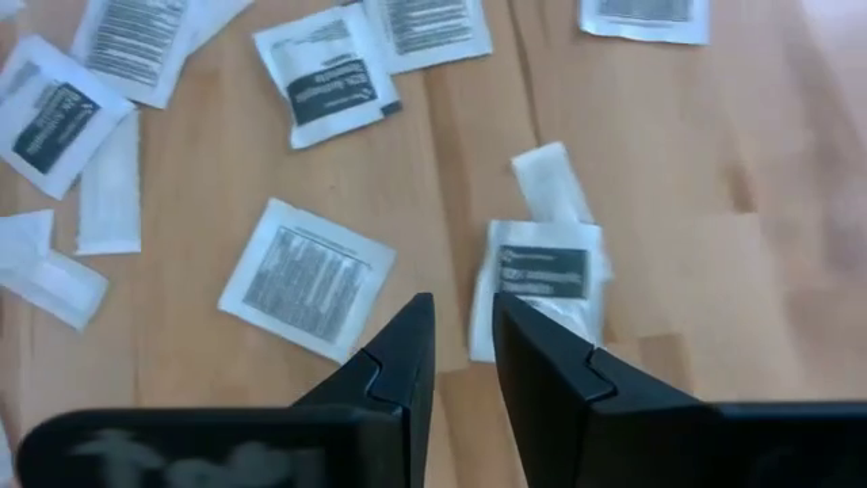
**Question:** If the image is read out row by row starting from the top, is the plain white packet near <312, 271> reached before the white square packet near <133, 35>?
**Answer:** no

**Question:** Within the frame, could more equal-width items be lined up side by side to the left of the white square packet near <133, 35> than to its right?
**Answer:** no

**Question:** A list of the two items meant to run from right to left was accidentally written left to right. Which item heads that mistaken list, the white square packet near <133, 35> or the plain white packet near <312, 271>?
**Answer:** the white square packet

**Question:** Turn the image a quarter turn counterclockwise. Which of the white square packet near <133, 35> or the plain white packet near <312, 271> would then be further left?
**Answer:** the white square packet

